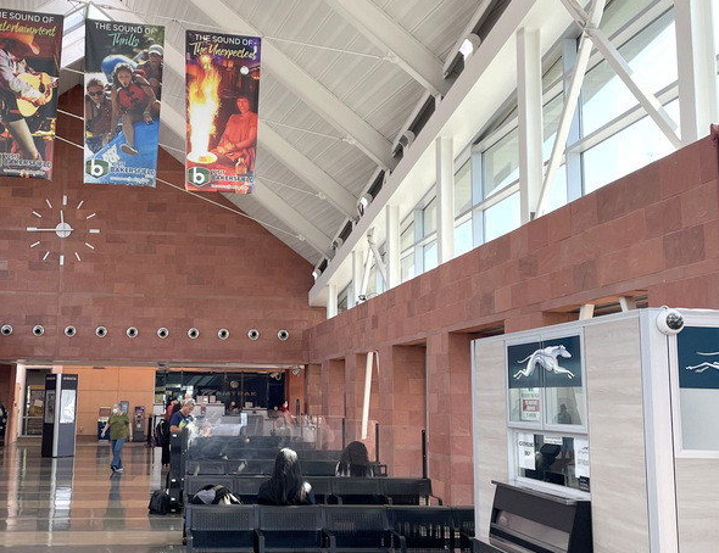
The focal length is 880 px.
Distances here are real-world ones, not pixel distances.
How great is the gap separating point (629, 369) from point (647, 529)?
71 cm

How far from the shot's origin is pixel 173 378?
107ft

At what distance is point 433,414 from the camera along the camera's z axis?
13420mm

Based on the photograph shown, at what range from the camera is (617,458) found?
14.1ft

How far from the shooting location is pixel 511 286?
10.5m

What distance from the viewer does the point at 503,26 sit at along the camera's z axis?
1073 centimetres

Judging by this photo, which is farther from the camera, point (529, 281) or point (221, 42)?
point (221, 42)

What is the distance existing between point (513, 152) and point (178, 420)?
889 cm

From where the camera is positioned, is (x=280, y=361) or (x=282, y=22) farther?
(x=280, y=361)

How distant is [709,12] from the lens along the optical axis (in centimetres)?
663

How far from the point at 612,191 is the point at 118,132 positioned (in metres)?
8.30

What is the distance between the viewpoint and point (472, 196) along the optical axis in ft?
48.8

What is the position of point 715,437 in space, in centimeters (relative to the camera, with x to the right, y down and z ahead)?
(159, 72, 411)

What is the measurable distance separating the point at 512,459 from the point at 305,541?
7.86ft

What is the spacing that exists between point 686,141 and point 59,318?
2297 centimetres

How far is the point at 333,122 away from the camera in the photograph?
17.1m

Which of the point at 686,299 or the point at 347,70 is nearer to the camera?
the point at 686,299

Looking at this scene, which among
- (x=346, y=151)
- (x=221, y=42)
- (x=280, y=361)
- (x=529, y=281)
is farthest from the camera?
(x=280, y=361)

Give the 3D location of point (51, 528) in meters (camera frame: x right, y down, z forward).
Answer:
(-3.77, 3.08, 10.50)

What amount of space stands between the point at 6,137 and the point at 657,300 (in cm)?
1052

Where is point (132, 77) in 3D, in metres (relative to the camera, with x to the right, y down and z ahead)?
(-3.58, -3.14, 13.49)

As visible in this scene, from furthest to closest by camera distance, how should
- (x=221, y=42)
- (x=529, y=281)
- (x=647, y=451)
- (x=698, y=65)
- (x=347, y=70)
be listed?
(x=347, y=70) > (x=221, y=42) > (x=529, y=281) > (x=698, y=65) > (x=647, y=451)

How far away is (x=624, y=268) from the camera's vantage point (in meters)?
7.69
